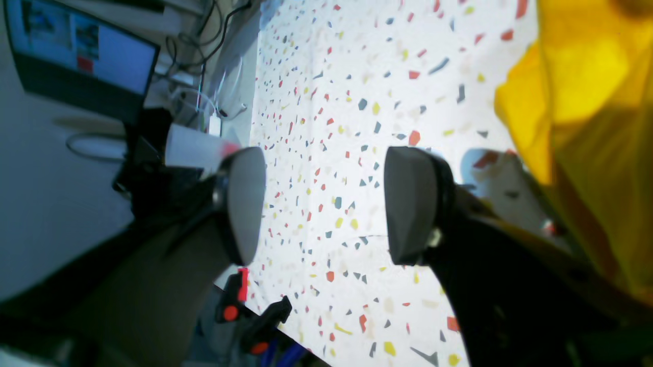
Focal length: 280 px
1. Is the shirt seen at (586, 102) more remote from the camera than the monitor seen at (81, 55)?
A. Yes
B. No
B
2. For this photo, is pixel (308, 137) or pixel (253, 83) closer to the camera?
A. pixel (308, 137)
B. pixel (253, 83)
A
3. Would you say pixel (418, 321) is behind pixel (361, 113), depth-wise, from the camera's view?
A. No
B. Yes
A
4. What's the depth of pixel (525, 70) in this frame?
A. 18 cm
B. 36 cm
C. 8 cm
A
